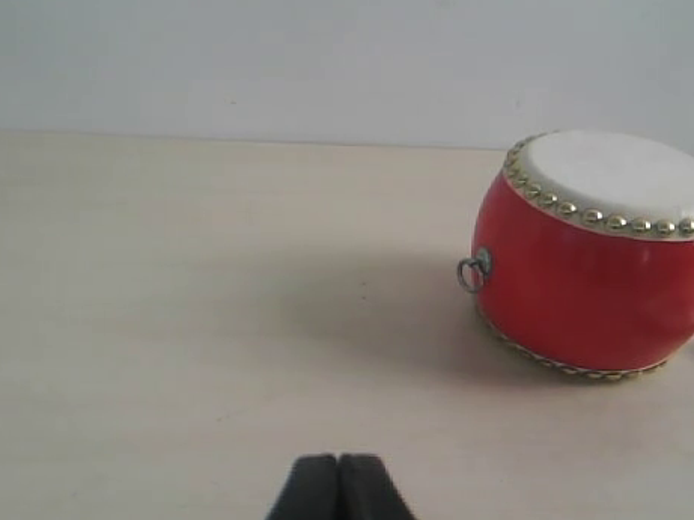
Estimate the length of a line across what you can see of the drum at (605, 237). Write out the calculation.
Actual size ~ 14.1 cm
Edges: (555, 367), (644, 139)
Apparent size = sqrt((644 - 555)**2 + (367 - 139)**2) = 245 px
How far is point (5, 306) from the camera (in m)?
0.439
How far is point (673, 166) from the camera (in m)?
0.405
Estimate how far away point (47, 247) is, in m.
0.494
